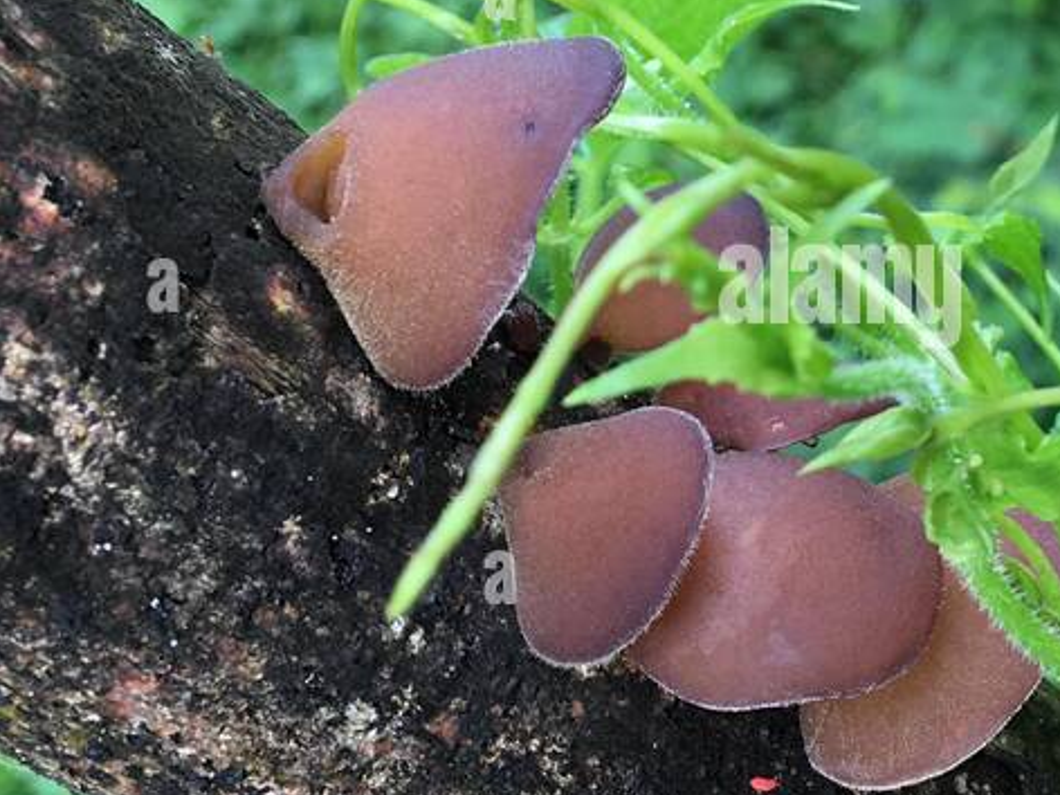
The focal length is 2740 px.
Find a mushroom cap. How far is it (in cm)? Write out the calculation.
Pixel: (441, 194)
Opposite edges: (346, 322), (578, 34)
Apparent size = √((578 - 346)² + (322 - 34)²) = 370 px
Physical size ≈ 4.2 cm
Distance from the camera = focal length · physical size / apparent size = 2740 · 4.2 / 370 = 31.1 cm
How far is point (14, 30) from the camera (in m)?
0.301
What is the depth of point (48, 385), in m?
0.295
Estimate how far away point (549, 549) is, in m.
0.312
